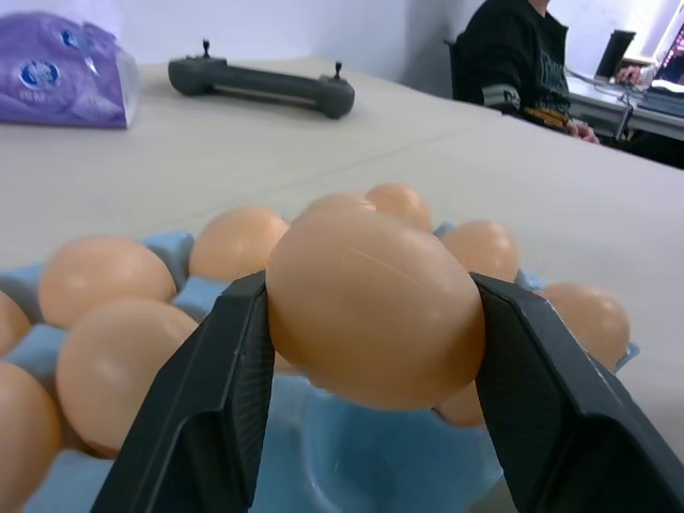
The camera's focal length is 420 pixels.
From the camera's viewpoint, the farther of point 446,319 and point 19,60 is point 19,60.
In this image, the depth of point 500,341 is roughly 8.0 cm.
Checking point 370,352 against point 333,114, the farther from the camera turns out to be point 333,114.
